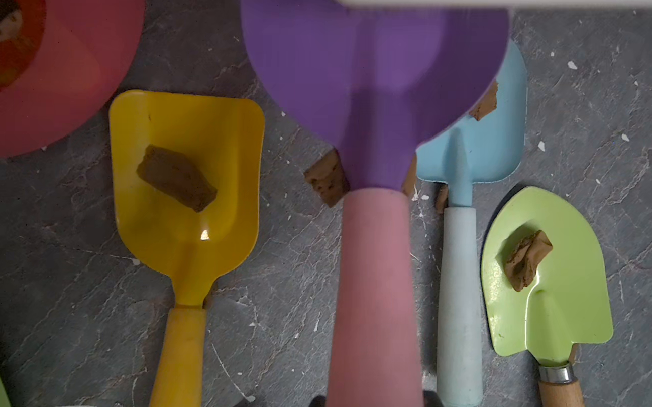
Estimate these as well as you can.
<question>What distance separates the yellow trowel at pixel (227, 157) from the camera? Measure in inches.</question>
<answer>7.4 inches.</answer>
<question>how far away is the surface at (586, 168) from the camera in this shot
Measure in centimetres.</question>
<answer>19.3 centimetres.</answer>
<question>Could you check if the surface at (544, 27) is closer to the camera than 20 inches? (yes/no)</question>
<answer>Yes.</answer>
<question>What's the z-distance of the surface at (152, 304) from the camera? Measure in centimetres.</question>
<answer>19.3 centimetres.</answer>
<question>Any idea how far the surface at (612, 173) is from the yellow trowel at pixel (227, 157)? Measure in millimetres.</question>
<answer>233 millimetres.</answer>
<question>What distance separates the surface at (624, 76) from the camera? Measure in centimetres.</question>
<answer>19.3 centimetres.</answer>
